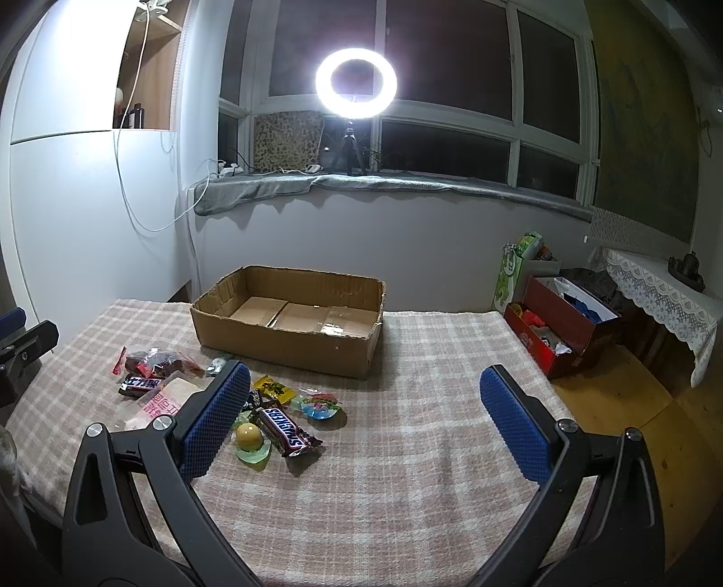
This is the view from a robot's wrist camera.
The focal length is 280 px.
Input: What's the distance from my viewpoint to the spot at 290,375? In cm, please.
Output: 32.8
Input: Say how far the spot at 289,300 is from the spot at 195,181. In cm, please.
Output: 70.4
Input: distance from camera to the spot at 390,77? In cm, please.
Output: 73.4
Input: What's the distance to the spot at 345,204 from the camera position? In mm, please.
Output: 804
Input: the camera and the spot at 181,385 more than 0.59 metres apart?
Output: Nope
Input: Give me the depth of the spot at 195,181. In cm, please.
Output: 81.9
